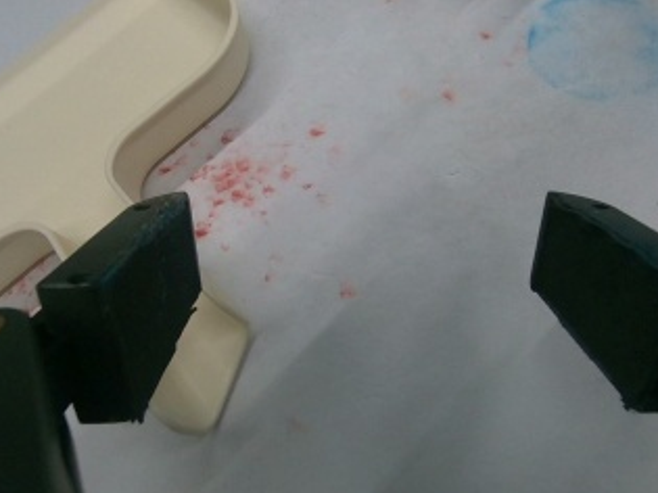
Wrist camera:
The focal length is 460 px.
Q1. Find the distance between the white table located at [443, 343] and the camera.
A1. The estimated depth of the white table located at [443, 343] from the camera is 11.8 cm.

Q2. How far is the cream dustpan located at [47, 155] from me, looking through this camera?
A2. The z-distance from the camera to the cream dustpan located at [47, 155] is 17.5 cm.

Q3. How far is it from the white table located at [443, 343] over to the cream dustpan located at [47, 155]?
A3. The cream dustpan located at [47, 155] lies at a distance from the white table located at [443, 343] of about 16.1 cm.

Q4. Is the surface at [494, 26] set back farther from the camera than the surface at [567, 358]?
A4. yes

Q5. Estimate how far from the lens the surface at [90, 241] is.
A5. The estimated depth of the surface at [90, 241] from the camera is 8.2 cm.

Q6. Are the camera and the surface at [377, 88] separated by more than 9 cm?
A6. yes

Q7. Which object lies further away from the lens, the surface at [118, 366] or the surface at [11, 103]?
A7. As for the surface at [118, 366] and the surface at [11, 103], the farther away is the surface at [11, 103].

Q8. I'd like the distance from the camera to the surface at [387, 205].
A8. Measured from the camera, the surface at [387, 205] is 13.8 cm away.

